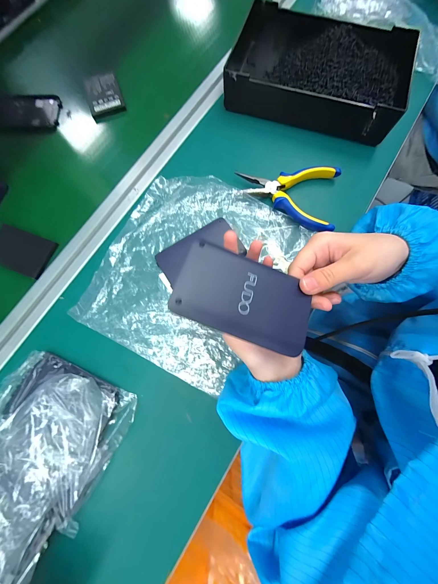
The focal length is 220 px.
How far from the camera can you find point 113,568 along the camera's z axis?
257 mm

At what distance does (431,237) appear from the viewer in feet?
0.638

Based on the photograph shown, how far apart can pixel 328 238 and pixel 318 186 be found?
0.178 metres

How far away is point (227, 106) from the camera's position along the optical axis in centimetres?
36.3

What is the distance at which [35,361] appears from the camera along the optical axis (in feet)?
0.886

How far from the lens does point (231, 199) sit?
32.4cm

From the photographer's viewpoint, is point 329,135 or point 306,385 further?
point 329,135

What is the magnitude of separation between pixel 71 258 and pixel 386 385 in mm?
415

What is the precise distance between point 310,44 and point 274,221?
0.301 m

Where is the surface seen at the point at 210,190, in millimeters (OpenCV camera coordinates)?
(-13, -148, 325)

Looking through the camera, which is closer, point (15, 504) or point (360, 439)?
point (15, 504)

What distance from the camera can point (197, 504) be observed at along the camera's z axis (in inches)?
14.02

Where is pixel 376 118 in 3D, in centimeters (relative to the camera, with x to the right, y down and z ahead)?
(21.7, -23.9, 30.7)

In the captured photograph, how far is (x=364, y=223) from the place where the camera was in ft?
0.827

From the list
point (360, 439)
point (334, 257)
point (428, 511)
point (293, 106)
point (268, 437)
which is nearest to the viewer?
point (428, 511)

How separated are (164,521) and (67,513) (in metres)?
0.163

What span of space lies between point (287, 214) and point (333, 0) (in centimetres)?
38.1

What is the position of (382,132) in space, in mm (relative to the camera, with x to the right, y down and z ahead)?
(235, -231, 322)

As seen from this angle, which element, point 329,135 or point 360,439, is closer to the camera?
point 360,439

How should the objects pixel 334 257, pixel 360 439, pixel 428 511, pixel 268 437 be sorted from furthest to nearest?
pixel 360 439 > pixel 334 257 > pixel 268 437 > pixel 428 511

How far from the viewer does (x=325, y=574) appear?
0.155m

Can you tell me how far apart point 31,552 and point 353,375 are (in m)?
0.422

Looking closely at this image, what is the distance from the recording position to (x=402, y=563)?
0.263 ft
